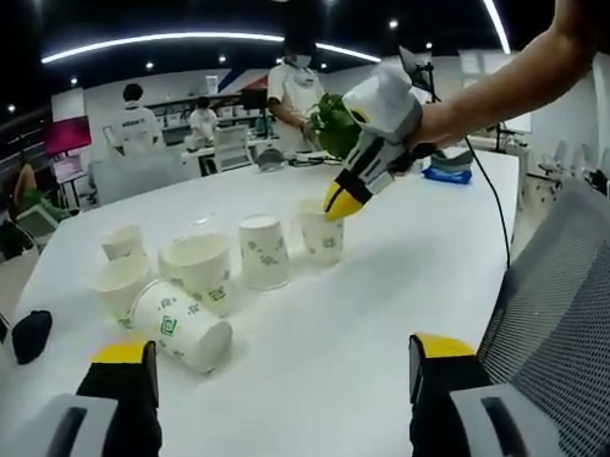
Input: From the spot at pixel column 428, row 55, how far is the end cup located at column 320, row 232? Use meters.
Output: My estimate is 6.43 m.
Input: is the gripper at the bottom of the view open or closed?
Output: it's open
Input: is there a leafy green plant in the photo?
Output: yes, there's a leafy green plant toward the back of the table.
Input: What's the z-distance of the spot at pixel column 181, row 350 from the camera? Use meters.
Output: Approximately 0.18 m.
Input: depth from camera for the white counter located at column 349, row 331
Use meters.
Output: Around 0.25 m.
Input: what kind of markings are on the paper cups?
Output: small green printed designs
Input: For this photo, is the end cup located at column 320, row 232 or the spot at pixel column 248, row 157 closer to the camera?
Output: Closer: the end cup located at column 320, row 232
